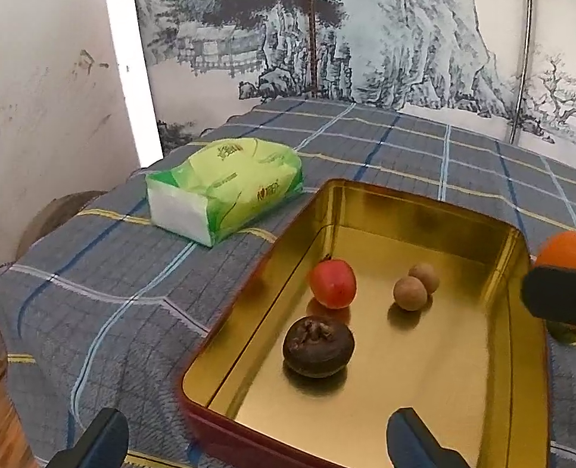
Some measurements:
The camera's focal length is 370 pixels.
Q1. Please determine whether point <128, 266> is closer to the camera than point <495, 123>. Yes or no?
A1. yes

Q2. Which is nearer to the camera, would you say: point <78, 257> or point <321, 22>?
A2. point <78, 257>

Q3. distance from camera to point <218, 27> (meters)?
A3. 0.835

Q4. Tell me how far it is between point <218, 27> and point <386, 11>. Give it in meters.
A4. 0.410

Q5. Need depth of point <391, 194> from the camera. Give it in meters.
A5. 0.306

